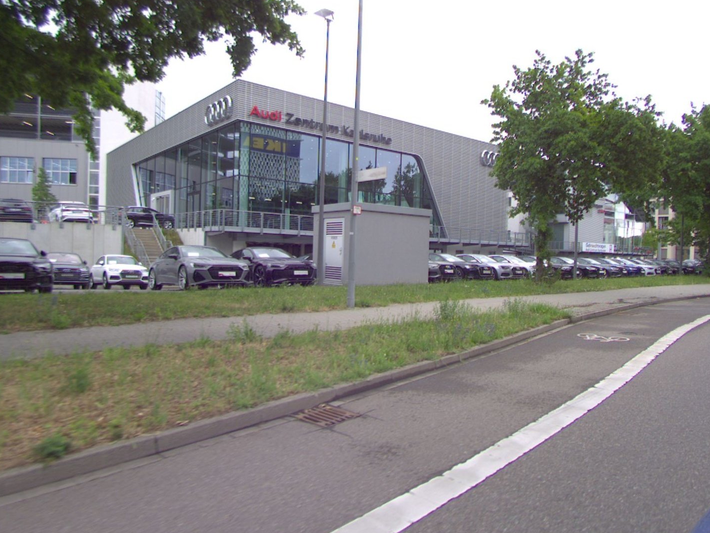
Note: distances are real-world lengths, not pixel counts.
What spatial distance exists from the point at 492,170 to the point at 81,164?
53.0 meters

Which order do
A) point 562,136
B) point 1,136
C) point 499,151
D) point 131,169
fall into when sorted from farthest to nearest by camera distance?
point 1,136 > point 131,169 > point 499,151 > point 562,136

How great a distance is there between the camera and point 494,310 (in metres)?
10.9

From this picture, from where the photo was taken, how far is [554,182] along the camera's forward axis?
2216 cm

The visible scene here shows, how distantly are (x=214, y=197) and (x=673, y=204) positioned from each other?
41.7 meters

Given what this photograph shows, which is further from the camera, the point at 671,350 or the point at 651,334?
the point at 651,334

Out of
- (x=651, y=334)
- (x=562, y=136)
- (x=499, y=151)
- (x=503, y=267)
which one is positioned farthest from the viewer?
(x=503, y=267)

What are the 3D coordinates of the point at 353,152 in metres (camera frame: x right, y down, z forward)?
(-0.04, -2.56, 11.60)

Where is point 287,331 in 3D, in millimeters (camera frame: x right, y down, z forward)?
(-1050, 960, 7642)

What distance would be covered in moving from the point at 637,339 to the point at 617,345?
2.95ft

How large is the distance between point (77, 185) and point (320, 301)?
56.8 meters

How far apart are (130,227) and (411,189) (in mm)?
41914

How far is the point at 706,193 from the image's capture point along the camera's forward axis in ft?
98.5

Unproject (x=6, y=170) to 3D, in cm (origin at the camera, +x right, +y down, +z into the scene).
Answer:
(-4130, -1089, 5680)

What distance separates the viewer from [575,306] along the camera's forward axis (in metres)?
13.6

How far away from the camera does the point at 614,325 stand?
1100 centimetres

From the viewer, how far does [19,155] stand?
186 ft

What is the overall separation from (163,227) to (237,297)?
2473 centimetres

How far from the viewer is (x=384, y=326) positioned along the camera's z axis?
8.70 metres

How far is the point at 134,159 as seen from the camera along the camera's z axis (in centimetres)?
4845

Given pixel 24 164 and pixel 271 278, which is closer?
pixel 271 278

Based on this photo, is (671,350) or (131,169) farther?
(131,169)

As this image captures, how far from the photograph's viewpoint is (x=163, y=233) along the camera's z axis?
1315 inches
